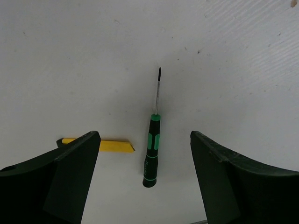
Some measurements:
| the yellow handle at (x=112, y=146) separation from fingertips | 0.08 meters |
